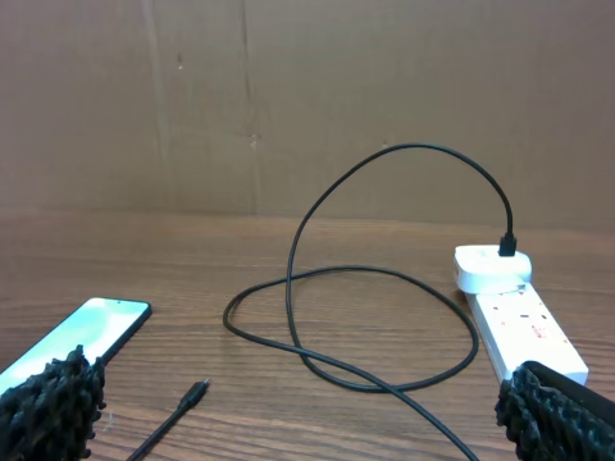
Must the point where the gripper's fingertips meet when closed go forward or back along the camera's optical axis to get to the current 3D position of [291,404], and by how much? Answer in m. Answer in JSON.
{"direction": "forward", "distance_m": 0.223}

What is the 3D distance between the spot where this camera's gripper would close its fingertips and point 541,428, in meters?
0.05

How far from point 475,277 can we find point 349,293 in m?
0.13

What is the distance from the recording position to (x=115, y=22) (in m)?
0.57

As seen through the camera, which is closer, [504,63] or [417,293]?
[417,293]

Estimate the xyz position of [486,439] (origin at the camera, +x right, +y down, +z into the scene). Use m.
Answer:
(0.123, 0.144, 0.284)

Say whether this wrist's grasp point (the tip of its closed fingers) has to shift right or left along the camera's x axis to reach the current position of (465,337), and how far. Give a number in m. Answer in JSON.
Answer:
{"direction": "right", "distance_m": 0.144}

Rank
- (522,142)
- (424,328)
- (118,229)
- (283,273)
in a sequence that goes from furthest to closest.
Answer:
(118,229) > (522,142) > (283,273) > (424,328)

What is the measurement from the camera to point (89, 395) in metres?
0.09

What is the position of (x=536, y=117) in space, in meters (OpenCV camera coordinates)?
(0.298, -0.148, 0.533)

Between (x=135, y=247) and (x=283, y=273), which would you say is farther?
(x=135, y=247)

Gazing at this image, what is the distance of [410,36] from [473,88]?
105 millimetres

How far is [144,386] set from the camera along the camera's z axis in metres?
0.34

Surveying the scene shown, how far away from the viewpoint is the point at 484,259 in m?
0.42

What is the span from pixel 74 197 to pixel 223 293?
403mm

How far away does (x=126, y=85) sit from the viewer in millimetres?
607

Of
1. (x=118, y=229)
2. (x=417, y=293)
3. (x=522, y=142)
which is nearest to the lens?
(x=417, y=293)

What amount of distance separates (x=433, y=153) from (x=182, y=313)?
1.269 ft

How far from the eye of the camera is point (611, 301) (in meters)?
0.42

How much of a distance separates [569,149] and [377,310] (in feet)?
1.17

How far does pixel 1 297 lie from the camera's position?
0.46 meters

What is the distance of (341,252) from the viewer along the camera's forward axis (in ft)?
1.75

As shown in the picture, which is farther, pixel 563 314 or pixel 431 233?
pixel 431 233

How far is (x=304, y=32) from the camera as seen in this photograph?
0.54 m

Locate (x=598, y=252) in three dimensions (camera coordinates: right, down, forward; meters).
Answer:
(0.363, 0.028, 0.509)

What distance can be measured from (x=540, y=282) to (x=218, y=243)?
0.40m

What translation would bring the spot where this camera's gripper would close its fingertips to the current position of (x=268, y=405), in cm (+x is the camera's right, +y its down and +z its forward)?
(-3.1, 9.9, 22.3)
